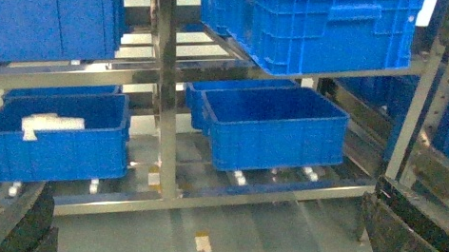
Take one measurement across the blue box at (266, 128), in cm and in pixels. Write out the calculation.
Physical span ≈ 42.6 cm
Edge pixels: (210, 131), (348, 124)
Span in the image = sqrt((348 - 210)^2 + (131 - 124)^2) = 138 px
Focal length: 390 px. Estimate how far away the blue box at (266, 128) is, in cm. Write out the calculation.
Distance from the camera = focal length * physical span / span in the image = 390 * 42.6 / 138 = 120.4 cm
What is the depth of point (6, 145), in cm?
109.7
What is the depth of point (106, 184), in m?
1.285
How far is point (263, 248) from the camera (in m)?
1.282
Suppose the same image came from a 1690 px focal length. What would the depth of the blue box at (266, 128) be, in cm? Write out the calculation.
Distance from the camera = focal length * physical span / span in the image = 1690 * 42.6 / 138 = 521.7 cm
